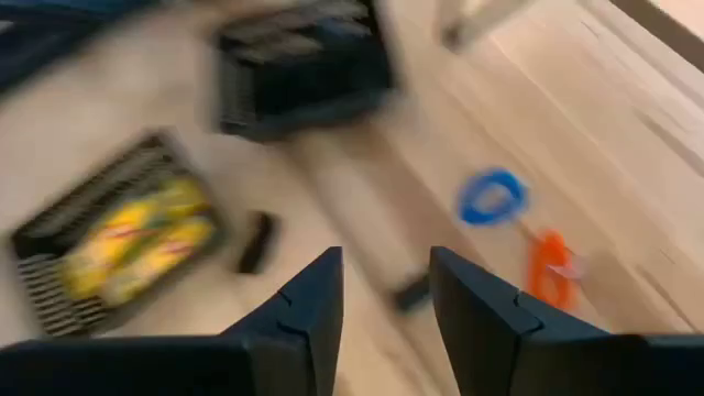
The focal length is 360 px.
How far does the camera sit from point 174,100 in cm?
36.2

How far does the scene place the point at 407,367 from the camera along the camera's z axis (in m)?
0.267

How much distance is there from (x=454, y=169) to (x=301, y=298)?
256mm

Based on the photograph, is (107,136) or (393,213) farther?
(107,136)

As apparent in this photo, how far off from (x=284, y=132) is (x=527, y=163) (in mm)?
212

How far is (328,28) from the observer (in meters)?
0.323

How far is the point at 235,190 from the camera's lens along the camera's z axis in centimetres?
32.6

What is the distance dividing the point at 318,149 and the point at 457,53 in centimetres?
15.9

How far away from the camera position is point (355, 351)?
10.84 inches

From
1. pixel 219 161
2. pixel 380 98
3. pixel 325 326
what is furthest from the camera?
pixel 219 161

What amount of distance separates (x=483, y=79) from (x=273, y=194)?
21.7 centimetres

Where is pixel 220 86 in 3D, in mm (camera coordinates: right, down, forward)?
(-115, -92, 294)

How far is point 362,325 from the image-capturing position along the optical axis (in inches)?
11.03

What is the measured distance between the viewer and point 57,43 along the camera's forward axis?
0.380 meters

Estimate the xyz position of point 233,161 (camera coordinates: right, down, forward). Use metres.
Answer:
(-0.119, -0.034, 0.334)

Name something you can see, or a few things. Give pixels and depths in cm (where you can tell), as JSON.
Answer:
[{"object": "black clip", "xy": [255, 239], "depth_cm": 30.4}, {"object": "blue band", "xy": [491, 197]}, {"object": "orange band", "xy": [548, 264]}]

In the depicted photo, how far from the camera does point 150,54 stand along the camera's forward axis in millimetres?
383
